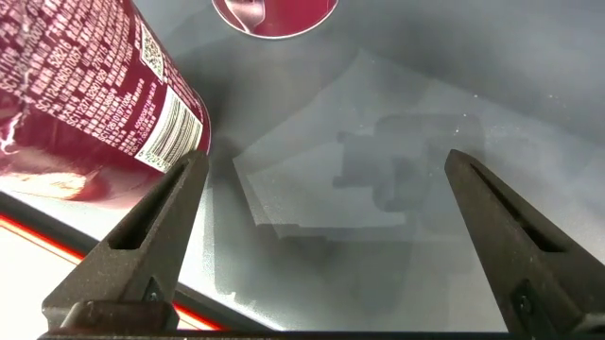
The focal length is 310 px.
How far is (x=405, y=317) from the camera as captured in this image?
0.12 m

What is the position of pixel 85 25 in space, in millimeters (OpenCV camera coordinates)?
(-45, -30, 64)

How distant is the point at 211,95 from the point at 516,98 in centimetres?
14.5

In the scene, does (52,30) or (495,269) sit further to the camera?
(495,269)

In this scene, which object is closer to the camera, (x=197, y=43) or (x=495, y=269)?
(x=495, y=269)

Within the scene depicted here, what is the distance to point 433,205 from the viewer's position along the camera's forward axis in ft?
0.43

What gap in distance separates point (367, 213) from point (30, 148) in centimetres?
11.0

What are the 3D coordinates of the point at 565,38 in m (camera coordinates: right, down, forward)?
(0.134, -0.068, 0.158)

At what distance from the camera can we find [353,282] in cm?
12.4

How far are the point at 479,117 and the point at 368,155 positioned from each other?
5.7cm

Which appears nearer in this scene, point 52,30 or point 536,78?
point 52,30

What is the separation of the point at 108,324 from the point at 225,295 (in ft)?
0.23

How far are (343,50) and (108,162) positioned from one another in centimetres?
11.4

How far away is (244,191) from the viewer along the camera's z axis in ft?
0.43

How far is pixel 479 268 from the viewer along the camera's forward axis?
0.13 meters

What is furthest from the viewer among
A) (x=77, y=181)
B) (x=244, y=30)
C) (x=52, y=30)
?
(x=244, y=30)

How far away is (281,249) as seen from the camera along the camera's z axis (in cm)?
12.7

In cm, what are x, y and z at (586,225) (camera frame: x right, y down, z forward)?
(12.1, 2.3, 13.2)

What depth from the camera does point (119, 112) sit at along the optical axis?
0.08 meters

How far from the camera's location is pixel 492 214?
91mm

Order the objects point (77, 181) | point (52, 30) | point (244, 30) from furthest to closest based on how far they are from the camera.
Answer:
1. point (244, 30)
2. point (77, 181)
3. point (52, 30)

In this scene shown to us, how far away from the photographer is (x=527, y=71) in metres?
0.15

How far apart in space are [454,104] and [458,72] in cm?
1.8
